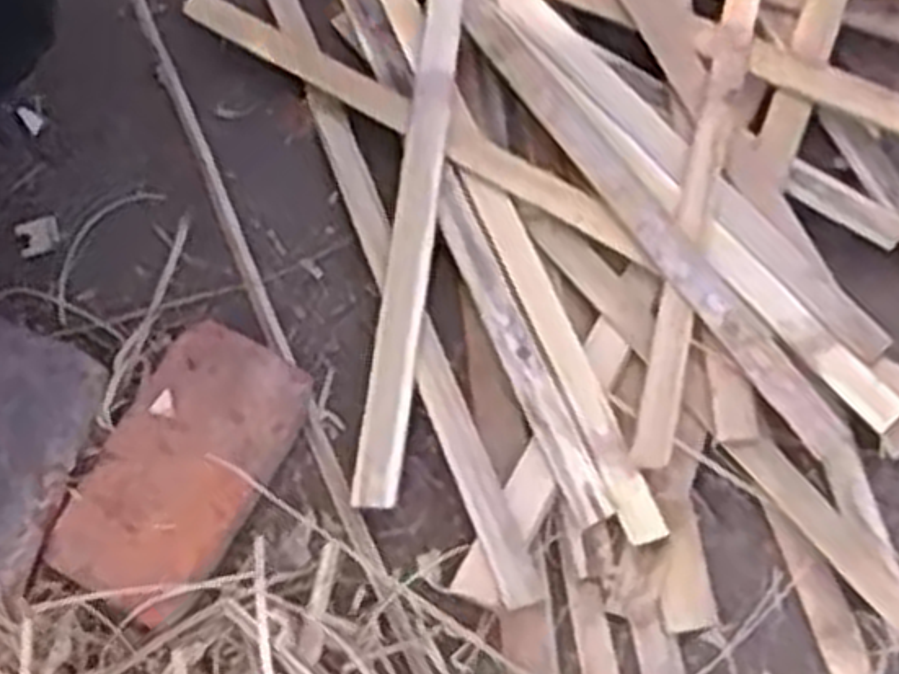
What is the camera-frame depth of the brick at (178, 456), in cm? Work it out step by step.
Edges: (262, 344), (101, 597)
Real span parallel to the image plane ≈ 17.4 cm
Span in the image = √((262 − 101)² + (597 − 344)²) = 300 px
Focal length ≈ 1260 px
Depth = focal length × real span / span in the image = 1260 × 17.4 / 300 = 73.1 cm
